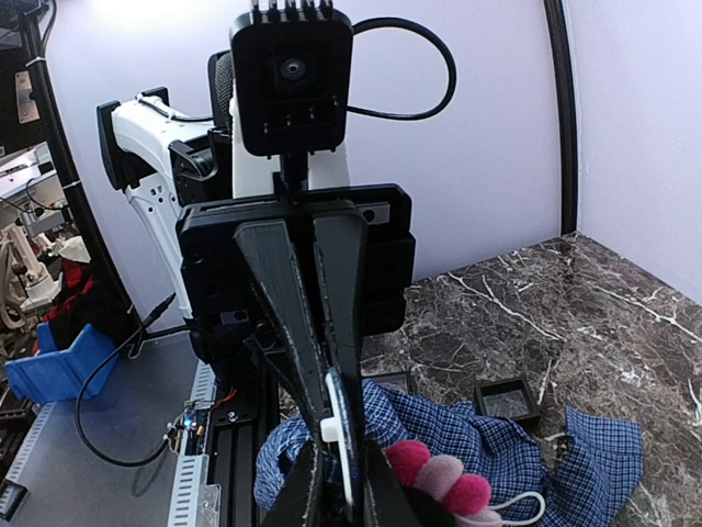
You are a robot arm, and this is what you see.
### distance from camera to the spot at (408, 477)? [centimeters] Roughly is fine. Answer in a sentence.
Measured from the camera, the spot at (408, 477) is 12 cm away.

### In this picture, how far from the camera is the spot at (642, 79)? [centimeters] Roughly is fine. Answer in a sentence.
Along the camera's viewing axis, the spot at (642, 79) is 46 cm out.

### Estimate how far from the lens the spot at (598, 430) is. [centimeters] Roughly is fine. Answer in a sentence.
The z-distance from the camera to the spot at (598, 430) is 33 cm.

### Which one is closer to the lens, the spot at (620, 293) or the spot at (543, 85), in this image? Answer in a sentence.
Comparing the spot at (620, 293) and the spot at (543, 85), the smaller distance from the camera belongs to the spot at (620, 293).

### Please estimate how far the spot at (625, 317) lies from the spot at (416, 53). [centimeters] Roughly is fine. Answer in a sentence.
The real-world distance between the spot at (625, 317) and the spot at (416, 53) is approximately 58 cm.

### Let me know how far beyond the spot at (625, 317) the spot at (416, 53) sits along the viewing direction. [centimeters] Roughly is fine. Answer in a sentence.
The depth of the spot at (416, 53) exceeds that of the spot at (625, 317) by 12 cm.

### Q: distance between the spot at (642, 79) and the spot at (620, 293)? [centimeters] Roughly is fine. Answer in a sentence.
Measured in 3D, the distance from the spot at (642, 79) to the spot at (620, 293) is 38 cm.

